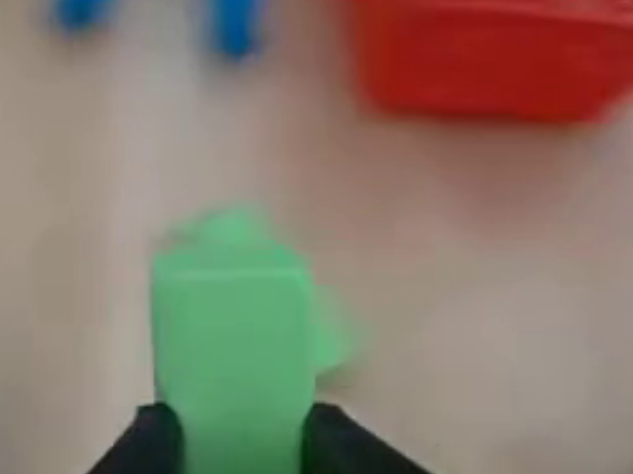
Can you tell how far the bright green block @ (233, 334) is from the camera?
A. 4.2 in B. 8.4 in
A
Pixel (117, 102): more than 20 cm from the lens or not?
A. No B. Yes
B
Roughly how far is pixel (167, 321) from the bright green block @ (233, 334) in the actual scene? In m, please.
0.009 m
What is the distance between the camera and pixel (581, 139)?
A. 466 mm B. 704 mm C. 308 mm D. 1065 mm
C
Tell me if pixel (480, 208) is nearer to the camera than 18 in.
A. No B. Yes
B
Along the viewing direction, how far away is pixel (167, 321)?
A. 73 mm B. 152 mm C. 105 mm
C
